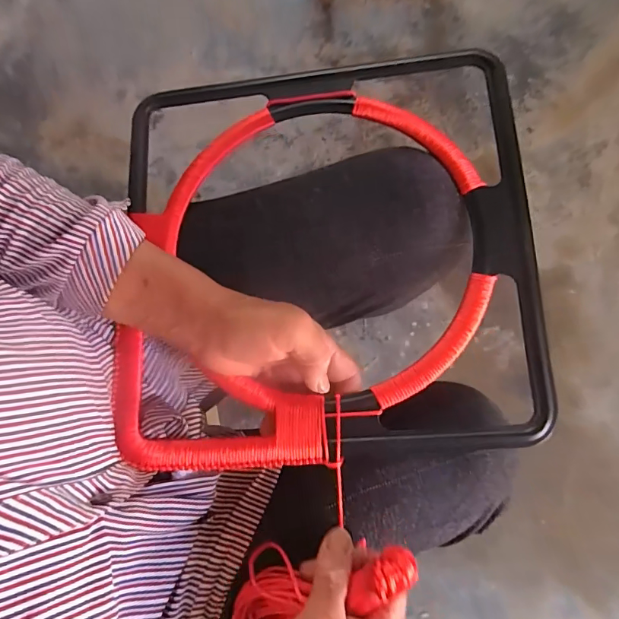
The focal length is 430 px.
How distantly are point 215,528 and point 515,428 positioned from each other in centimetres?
23.8

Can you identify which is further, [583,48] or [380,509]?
[583,48]

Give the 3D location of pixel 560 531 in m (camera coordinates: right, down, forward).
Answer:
(0.415, 0.370, 0.718)

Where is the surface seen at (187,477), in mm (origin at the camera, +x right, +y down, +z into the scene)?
(-94, 129, 324)

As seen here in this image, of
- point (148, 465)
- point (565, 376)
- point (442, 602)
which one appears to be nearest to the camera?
point (148, 465)

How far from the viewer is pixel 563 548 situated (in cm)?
71.3

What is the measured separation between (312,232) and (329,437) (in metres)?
0.156

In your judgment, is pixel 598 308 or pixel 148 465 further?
pixel 598 308

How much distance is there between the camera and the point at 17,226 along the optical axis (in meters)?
0.286

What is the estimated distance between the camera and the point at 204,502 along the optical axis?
1.063 ft

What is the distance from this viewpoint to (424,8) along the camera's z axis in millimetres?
959

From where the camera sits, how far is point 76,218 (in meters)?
0.298

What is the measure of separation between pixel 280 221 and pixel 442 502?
0.270 meters

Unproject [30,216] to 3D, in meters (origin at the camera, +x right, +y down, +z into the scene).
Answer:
(-0.190, -0.063, 0.288)

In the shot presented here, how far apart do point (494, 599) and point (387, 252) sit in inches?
26.30

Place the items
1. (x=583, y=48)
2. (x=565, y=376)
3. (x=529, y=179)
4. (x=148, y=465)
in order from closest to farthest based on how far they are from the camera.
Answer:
(x=148, y=465) < (x=565, y=376) < (x=529, y=179) < (x=583, y=48)

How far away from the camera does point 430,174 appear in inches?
13.43

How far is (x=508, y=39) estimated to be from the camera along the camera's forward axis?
0.945 m

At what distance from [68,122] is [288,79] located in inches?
26.84

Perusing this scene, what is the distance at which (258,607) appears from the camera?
12.22 inches

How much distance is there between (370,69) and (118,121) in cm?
65.6

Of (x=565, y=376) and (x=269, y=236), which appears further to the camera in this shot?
(x=565, y=376)

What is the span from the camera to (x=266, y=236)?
1.114 ft
